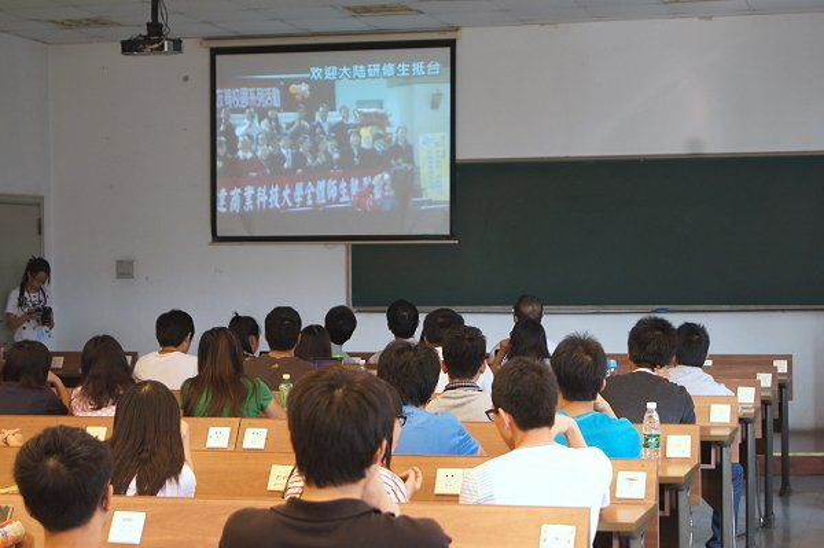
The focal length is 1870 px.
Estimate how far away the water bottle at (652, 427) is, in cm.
676.7
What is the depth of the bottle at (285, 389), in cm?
865.4
